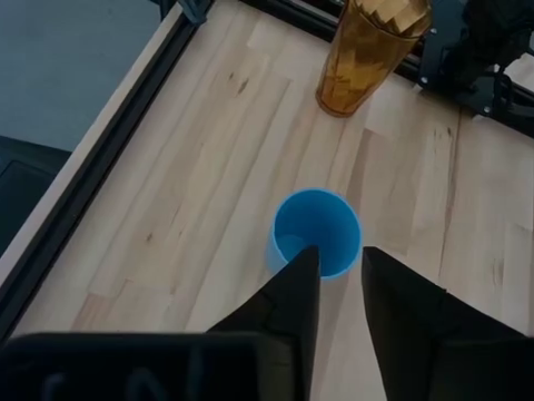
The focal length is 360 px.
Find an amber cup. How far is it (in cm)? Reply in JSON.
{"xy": [383, 26], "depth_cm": 34.6}
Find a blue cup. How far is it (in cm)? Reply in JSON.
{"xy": [316, 221], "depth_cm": 35.8}
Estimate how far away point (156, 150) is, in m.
0.392
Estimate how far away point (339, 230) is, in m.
0.339
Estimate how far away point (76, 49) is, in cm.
133.5
